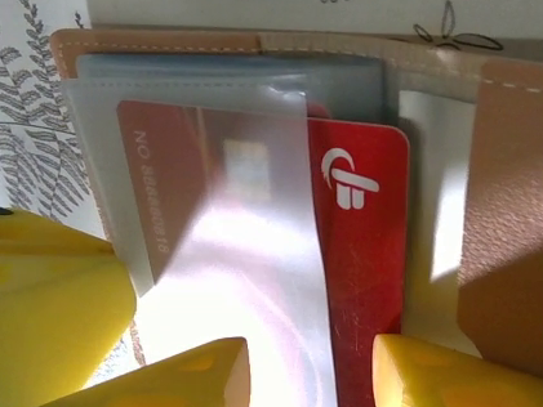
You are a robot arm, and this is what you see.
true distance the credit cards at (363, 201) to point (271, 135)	2 centimeters
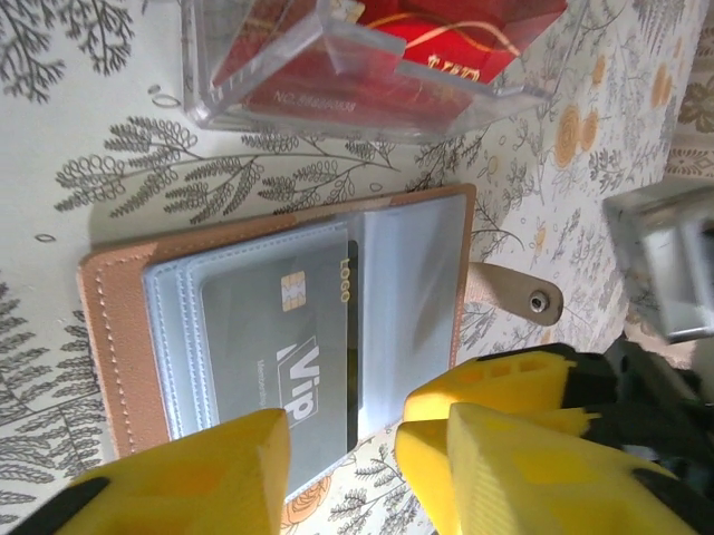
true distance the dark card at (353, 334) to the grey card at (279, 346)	3 centimeters
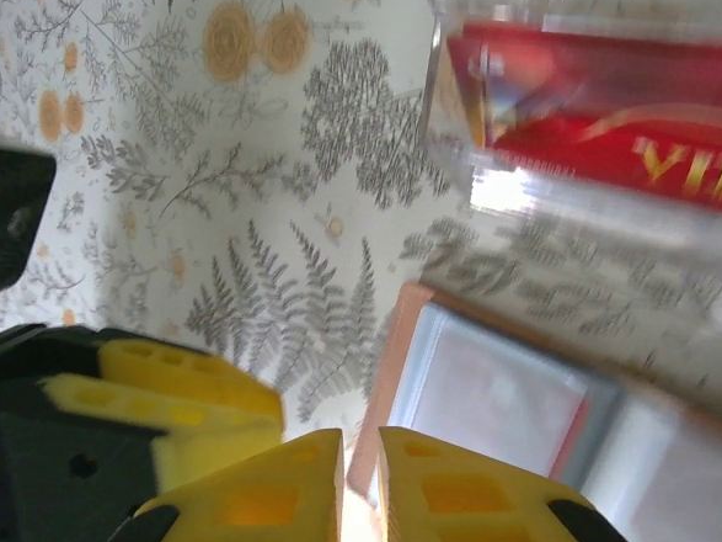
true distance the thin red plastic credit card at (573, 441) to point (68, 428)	14 centimeters
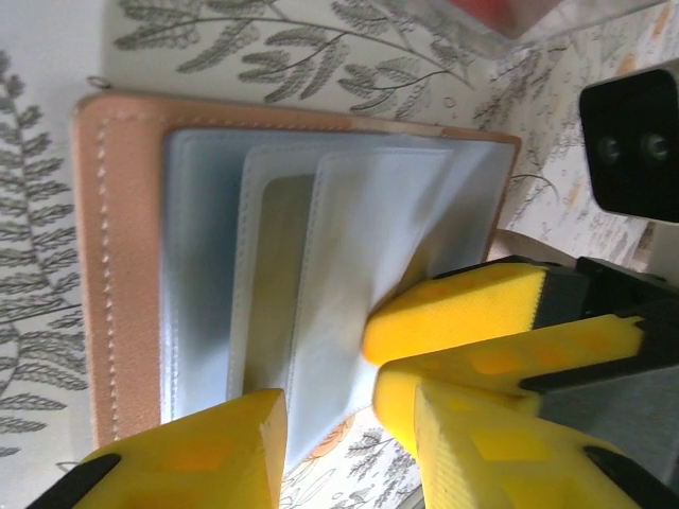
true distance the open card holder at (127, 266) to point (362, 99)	7 centimeters
